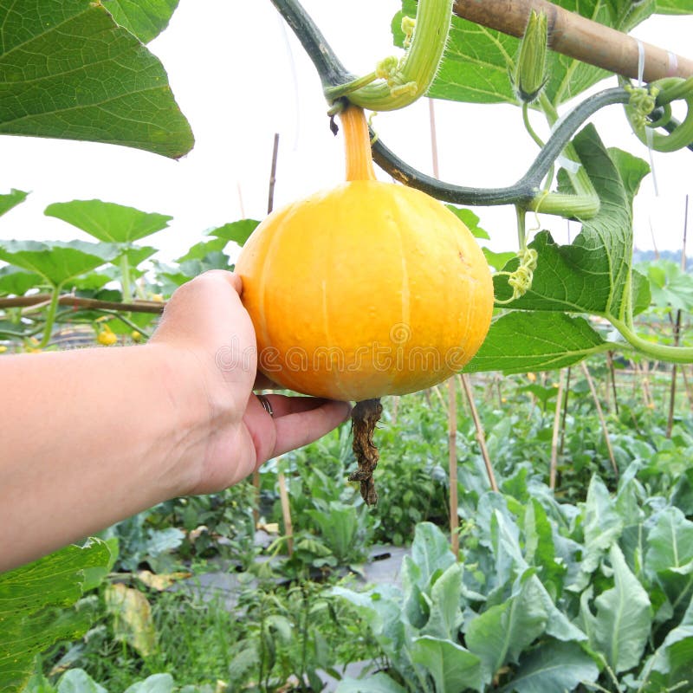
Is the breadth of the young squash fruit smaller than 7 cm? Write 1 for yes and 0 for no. 0
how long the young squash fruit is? About 21.5 cm, I think.
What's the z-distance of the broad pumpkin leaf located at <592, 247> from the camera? It's roughly 75.8 cm from the lens.
